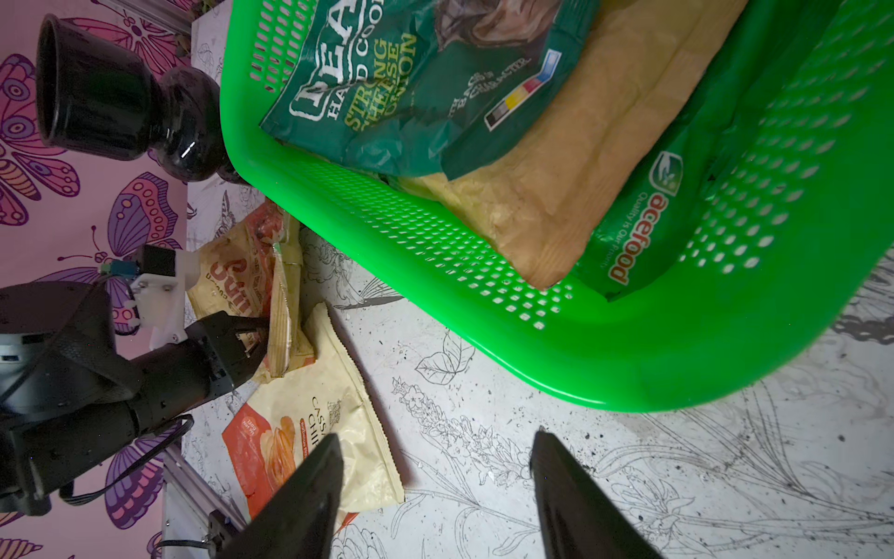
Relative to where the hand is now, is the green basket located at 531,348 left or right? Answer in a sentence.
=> Horizontally, the green basket located at 531,348 is offset from the gripper to the right.
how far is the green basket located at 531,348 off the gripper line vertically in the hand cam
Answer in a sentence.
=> To bring the jaws onto the green basket located at 531,348 vertically in the wrist view, the gripper should travel 0.004 metres up.
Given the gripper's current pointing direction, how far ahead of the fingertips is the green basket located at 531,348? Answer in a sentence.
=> To be level with the green basket located at 531,348, the gripper must still advance 0.041 metres.
